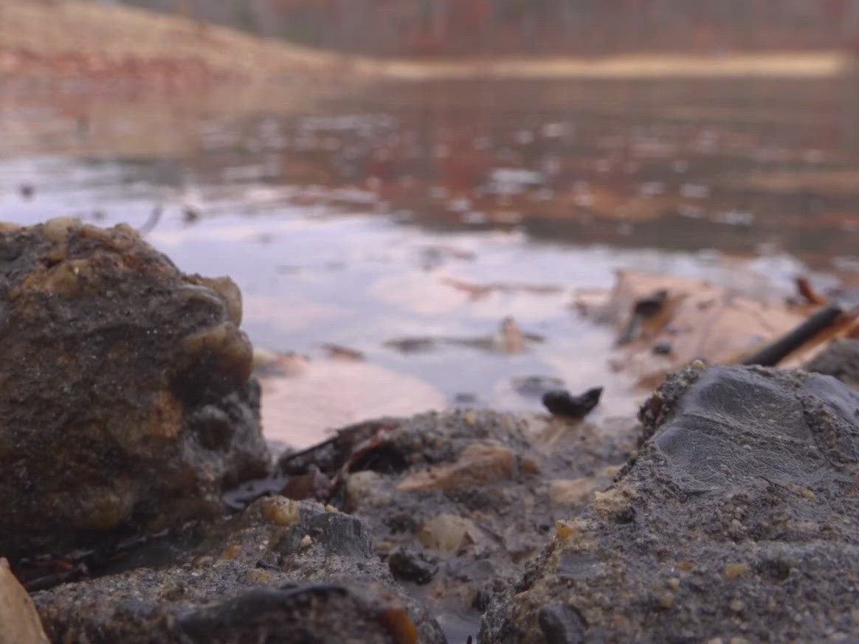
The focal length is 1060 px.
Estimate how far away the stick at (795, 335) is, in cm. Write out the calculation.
Edges: (747, 365), (839, 304)
Physical span ≈ 3.9 cm
Span in pixels = √((839 − 747)² + (365 − 304)²) = 110 px
Distance = focal length × physical span ÷ span in pixels = 1060 × 3.9 ÷ 110 = 37.6 cm
